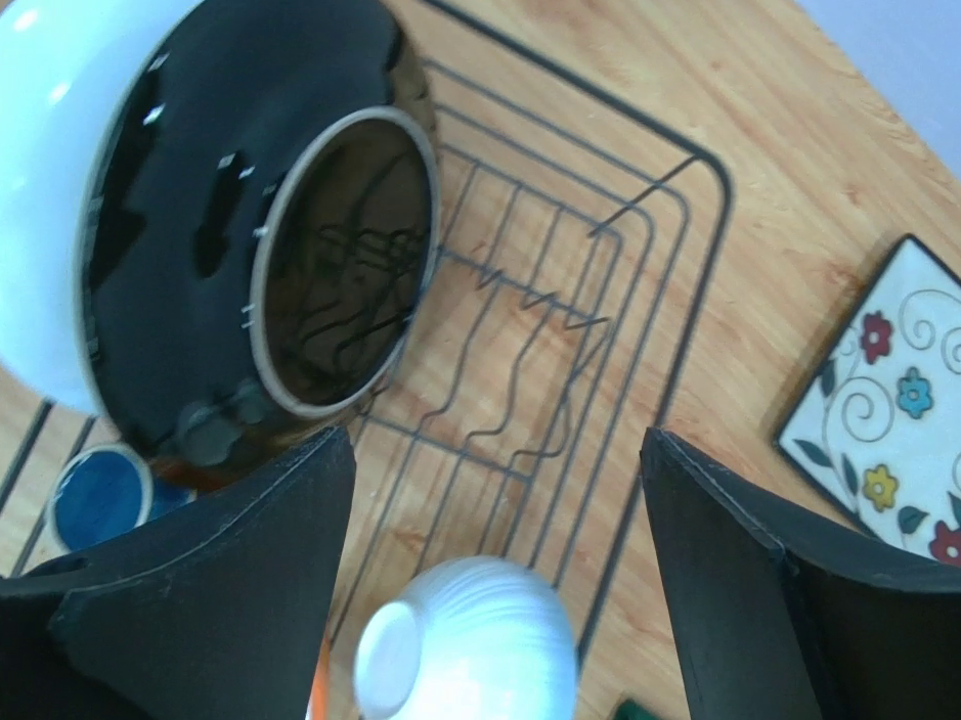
1. Would turning the camera left reduce the error in centring the dark glossy plate seen at <261, 246>?
yes
2. The dark glossy plate seen at <261, 246> lands on which side, right or left, if the image is flipped top-to-bottom?
left
